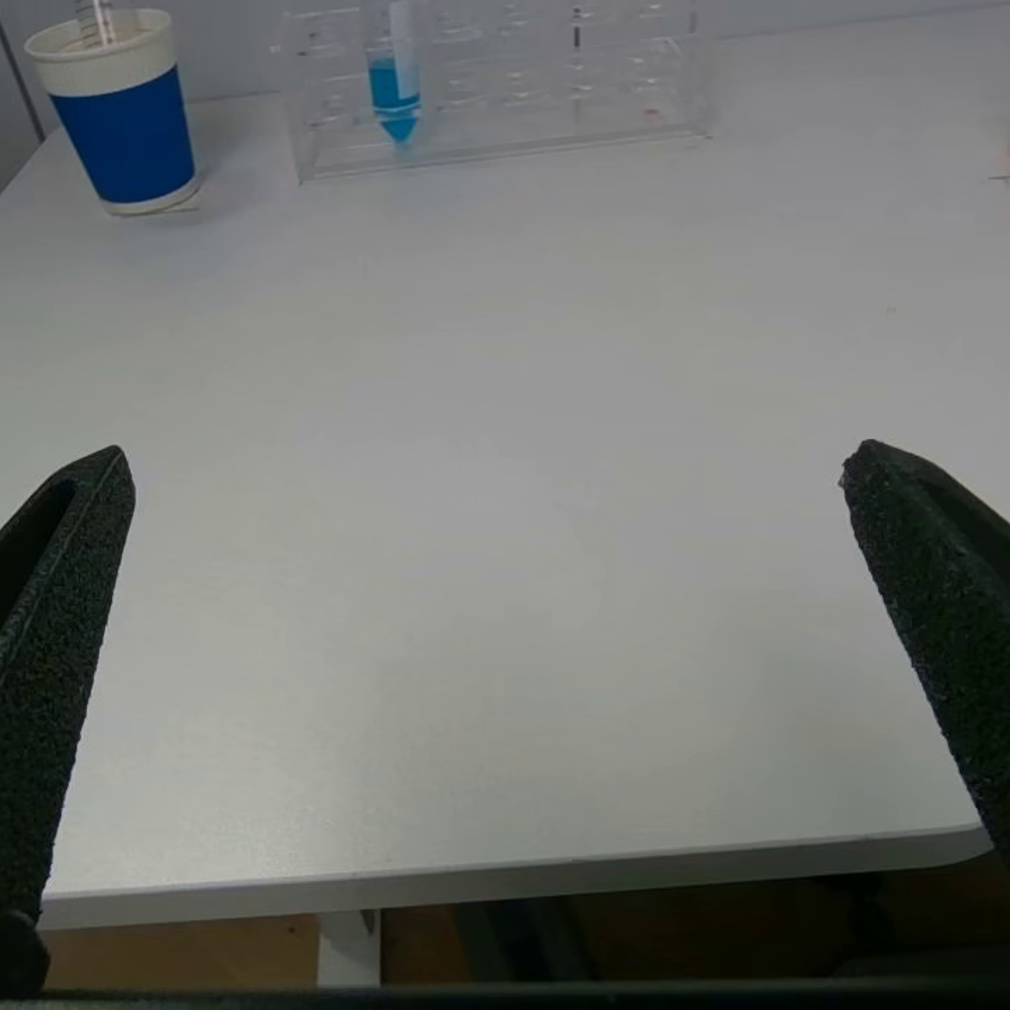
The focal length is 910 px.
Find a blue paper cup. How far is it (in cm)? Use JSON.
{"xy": [110, 82], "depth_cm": 45.8}
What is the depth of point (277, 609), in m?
0.282
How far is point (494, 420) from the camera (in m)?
0.338
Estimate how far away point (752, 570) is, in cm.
27.0
